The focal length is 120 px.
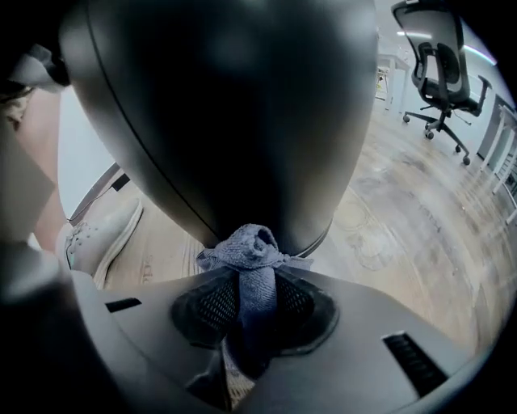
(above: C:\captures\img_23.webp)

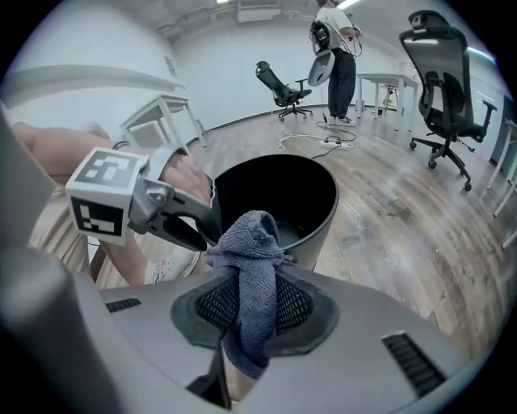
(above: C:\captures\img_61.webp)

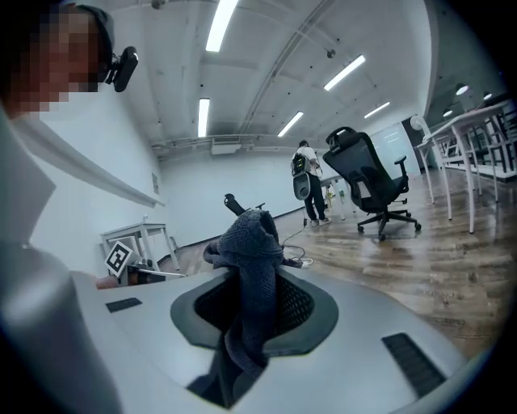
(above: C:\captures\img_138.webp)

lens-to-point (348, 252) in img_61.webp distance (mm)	295
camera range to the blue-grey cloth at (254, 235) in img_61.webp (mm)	90
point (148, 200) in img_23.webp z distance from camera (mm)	283
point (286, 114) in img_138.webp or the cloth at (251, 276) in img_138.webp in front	cloth at (251, 276) in img_138.webp
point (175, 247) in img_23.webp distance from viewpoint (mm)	172
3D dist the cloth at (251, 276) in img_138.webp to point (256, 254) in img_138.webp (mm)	16
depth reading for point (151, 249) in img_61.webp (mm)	480
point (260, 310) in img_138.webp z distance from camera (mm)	76
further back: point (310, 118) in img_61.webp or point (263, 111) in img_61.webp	point (263, 111) in img_61.webp
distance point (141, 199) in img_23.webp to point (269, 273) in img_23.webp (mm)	426
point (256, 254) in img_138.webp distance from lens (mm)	84
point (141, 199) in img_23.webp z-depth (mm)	297
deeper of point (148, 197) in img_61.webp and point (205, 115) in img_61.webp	point (205, 115) in img_61.webp
